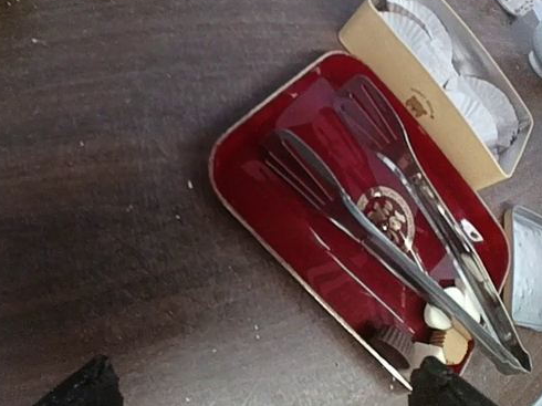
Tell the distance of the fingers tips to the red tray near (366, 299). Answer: The gap is 16.1 cm.
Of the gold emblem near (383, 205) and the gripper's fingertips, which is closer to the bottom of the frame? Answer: The gripper's fingertips are nearer the bottom of the frame than the gold emblem near (383, 205).
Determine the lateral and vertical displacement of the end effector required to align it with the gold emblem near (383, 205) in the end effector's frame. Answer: It's 8.6 cm to the right and 3.2 cm down in the gripper's frame.
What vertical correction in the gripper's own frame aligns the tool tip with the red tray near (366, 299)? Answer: The up/down move of the end effector in its own frame that lines it up with the red tray near (366, 299) is 7.8 cm down.
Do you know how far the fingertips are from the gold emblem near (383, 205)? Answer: I estimate 19.6 cm.
